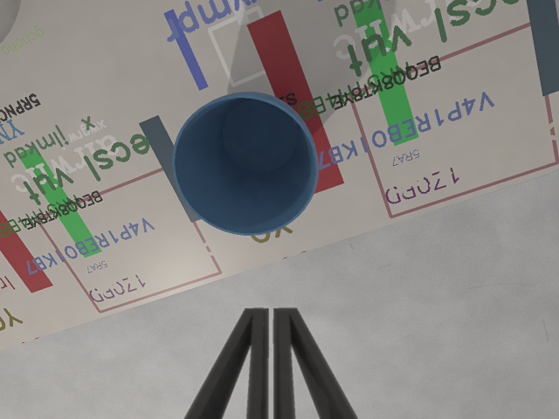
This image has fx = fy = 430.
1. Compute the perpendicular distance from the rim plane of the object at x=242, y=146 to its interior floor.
About 0.054 meters
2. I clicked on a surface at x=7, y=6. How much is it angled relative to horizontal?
About 89°
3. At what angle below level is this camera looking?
About 66°
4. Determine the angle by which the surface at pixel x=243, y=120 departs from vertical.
About 90°
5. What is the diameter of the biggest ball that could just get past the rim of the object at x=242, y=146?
About 0.055 meters
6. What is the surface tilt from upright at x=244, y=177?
About 14°
